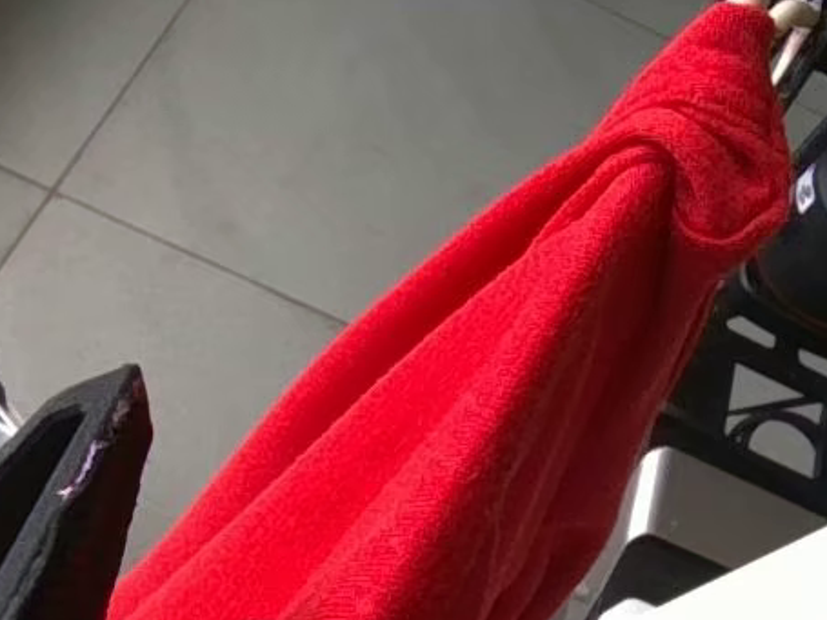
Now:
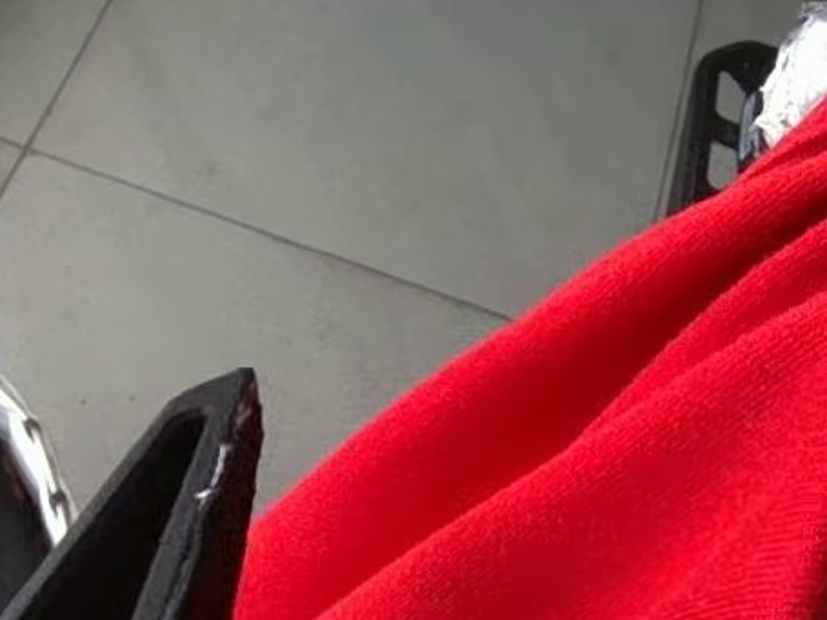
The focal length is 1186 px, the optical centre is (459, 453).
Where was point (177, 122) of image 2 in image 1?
[200, 179]
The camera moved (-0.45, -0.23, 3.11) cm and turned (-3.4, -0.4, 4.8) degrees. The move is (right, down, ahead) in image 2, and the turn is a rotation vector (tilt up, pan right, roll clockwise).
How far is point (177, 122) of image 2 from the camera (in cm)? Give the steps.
Same point in image 1: (200, 179)
Lens distortion: small
Corrected for the turn = (200, 179) rotated by (3.4, 0.4, -4.8) degrees = (180, 127)
Disparity in y = 127 - 122 = 5 px, too small to triangulate
Estimated depth ~ 115.3 cm
